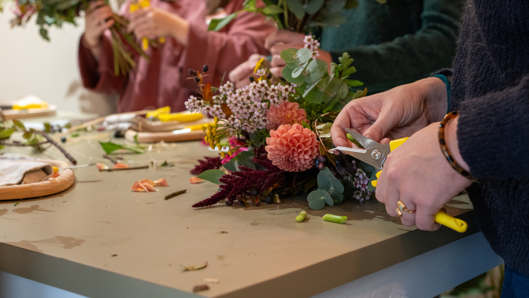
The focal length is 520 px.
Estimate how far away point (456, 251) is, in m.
0.682
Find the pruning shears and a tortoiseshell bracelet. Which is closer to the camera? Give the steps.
Pruning shears: at (378, 160), depth ≈ 64.2 cm
Tortoiseshell bracelet: at (448, 151), depth ≈ 54.5 cm
Comparison: 54.5 < 64.2
Closer to the camera: tortoiseshell bracelet
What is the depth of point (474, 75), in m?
0.644
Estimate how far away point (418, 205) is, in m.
0.575
